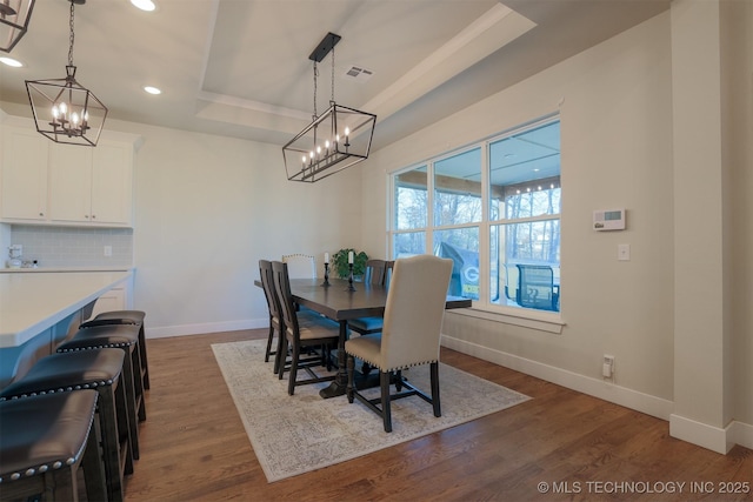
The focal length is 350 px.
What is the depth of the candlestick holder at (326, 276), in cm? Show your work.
Edges: (328, 262), (325, 287)
Real size: about 26.3 cm
Apparent size = sqrt((328 - 325)^2 + (287 - 262)^2) = 25 px
Depth = focal length * real size / apparent size = 350 * 26.3 / 25 = 368.2 cm
